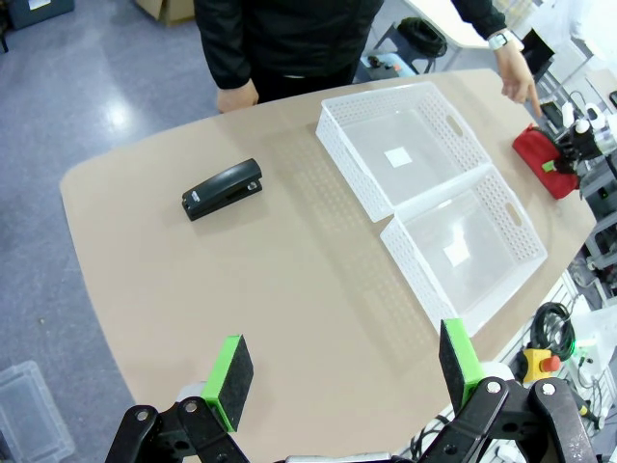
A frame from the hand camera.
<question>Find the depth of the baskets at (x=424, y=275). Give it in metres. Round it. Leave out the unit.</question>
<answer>0.49</answer>
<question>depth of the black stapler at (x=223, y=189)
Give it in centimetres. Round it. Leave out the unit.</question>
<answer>46</answer>
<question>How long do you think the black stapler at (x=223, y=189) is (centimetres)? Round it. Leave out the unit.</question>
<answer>12</answer>
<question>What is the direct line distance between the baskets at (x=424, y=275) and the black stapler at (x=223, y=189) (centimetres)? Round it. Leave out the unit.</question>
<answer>31</answer>
